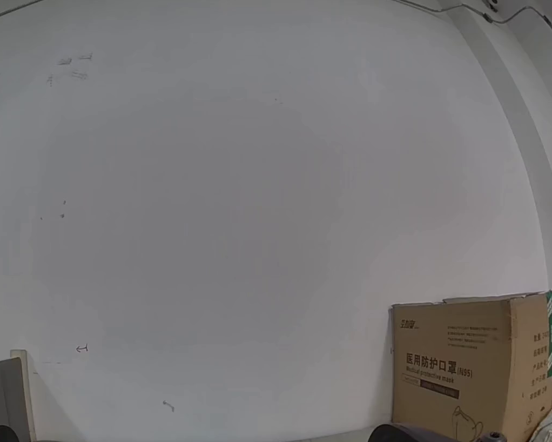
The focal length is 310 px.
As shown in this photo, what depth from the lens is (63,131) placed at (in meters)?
0.970

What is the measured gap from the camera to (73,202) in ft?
3.049

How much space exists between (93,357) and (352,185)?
3.603 ft

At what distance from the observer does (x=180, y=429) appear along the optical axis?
859 mm

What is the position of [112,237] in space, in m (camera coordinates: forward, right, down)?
(0.960, -0.563, 0.045)

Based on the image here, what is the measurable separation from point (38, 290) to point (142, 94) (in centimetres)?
87.0

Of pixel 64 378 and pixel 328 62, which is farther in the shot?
pixel 328 62

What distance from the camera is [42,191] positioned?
0.886 meters

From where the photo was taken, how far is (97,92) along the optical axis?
1069mm

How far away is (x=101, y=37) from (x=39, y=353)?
1.405 meters

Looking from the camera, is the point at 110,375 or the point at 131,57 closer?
the point at 110,375

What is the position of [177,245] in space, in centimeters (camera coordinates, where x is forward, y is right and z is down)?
(100.4, -33.2, 7.8)

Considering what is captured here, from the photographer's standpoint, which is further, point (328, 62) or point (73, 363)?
point (328, 62)

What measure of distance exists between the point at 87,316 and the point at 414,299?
117.1 centimetres

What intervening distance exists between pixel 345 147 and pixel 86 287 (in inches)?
41.59

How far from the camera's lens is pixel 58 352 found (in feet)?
2.559

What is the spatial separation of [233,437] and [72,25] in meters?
1.946

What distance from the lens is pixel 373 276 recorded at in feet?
3.487

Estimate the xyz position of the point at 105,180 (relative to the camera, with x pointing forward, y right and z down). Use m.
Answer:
(0.999, -0.606, -0.169)

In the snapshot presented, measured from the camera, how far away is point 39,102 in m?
0.947

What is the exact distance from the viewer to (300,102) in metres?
1.159
